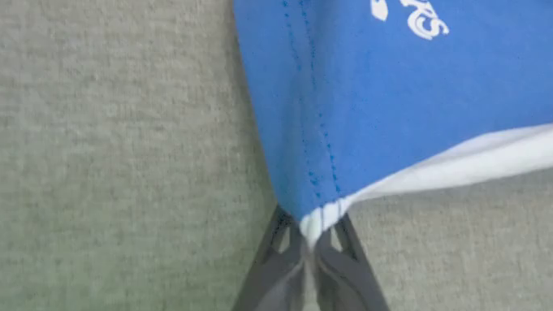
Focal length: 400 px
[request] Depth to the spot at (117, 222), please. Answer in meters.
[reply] 0.093
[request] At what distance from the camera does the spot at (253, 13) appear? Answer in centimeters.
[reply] 11.3
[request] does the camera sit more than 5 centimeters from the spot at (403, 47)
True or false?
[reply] true
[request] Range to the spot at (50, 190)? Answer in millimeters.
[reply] 90
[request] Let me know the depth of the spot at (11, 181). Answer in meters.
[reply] 0.088
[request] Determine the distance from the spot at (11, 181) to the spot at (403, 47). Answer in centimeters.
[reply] 11.4
